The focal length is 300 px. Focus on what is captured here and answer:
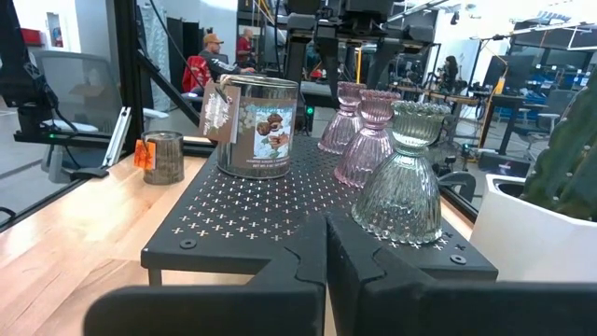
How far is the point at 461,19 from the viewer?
13.646ft

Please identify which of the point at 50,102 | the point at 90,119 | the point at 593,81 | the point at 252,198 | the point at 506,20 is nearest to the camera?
the point at 252,198

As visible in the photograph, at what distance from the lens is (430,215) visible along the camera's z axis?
212 millimetres

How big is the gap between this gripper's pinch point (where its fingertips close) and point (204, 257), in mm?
96

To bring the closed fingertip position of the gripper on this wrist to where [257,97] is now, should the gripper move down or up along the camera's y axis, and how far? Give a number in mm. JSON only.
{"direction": "up", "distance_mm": 82}

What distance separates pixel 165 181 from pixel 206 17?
5.154m

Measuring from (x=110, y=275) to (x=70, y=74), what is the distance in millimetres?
1948

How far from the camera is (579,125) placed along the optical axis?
0.286 m

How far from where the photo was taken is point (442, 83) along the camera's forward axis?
13.600ft

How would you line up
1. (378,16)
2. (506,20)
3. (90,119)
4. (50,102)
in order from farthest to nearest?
(506,20), (90,119), (50,102), (378,16)

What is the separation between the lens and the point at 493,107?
3.533 metres

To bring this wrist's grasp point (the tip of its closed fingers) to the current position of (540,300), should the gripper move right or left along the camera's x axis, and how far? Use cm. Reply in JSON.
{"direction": "right", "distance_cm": 1.8}

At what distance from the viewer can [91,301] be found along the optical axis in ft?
0.989

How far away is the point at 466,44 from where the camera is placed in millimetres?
4172

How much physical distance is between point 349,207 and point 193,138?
655 mm

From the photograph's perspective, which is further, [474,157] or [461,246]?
[474,157]

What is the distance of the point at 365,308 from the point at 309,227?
0.096ft

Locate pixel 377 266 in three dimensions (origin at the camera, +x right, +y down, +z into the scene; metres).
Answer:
(0.018, 0.021, 0.065)

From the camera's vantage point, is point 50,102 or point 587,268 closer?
point 587,268

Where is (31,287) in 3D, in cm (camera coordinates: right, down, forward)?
(-27.5, 12.1, 31.2)

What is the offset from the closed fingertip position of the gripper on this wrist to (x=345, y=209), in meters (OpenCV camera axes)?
(0.031, 0.014, 0.144)

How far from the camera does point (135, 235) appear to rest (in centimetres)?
41.7

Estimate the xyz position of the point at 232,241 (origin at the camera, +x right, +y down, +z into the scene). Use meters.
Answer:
(-0.040, 0.045, 0.192)

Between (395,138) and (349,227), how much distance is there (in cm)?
14.6

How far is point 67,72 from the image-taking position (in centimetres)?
175.3

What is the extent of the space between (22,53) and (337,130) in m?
0.737

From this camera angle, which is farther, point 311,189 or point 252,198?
point 311,189
